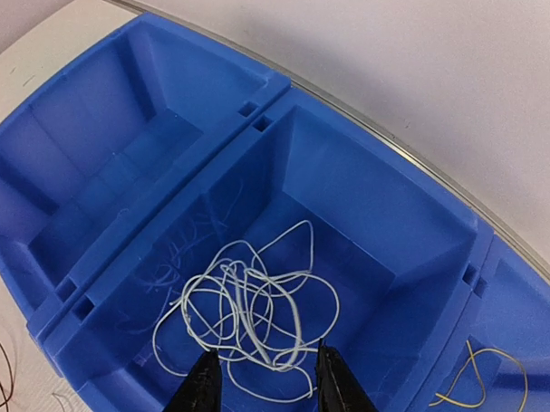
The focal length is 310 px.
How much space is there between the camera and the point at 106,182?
0.27 m

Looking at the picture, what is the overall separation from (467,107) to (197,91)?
24.9 centimetres

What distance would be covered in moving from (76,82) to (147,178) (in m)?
0.11

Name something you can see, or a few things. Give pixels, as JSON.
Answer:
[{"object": "single yellow wire", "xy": [477, 378]}]

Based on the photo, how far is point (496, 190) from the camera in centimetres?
29.0

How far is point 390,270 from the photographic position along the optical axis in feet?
0.82

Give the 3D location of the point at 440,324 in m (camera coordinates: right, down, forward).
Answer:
(0.082, 0.059, 0.132)

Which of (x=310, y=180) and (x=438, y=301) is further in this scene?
(x=310, y=180)

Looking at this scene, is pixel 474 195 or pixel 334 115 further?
pixel 474 195

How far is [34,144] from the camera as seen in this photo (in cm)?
19.0

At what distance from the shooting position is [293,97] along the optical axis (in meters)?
0.18

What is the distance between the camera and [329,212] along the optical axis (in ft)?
0.82

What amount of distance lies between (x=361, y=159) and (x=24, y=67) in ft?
1.61

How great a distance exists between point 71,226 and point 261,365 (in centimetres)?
20.7

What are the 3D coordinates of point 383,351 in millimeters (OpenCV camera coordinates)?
(65, 87, 165)

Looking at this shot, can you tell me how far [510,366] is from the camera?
0.20 meters

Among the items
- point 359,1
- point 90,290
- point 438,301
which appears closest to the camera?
point 90,290

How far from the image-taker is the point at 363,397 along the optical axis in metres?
0.06
